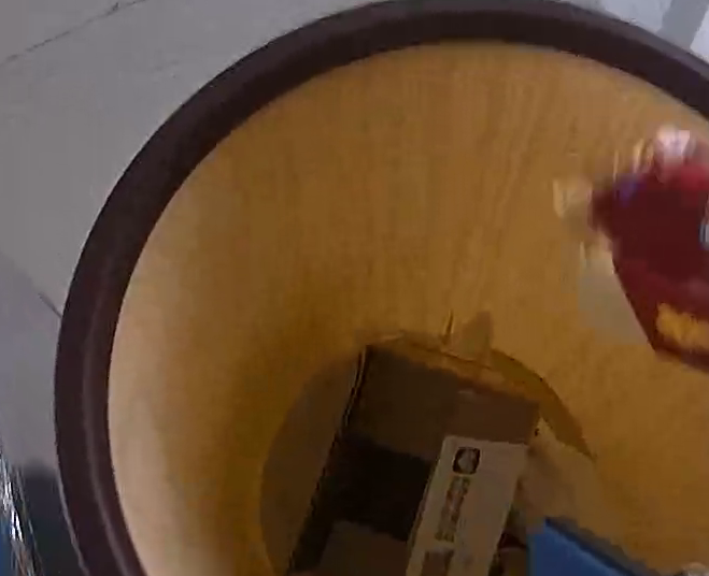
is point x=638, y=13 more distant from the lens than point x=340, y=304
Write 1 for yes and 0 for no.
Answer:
1
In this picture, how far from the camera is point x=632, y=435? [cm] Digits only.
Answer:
37.8
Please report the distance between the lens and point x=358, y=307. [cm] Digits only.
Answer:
37.7
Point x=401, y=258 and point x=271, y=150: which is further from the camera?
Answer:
point x=401, y=258
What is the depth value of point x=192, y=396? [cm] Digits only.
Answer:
27.4
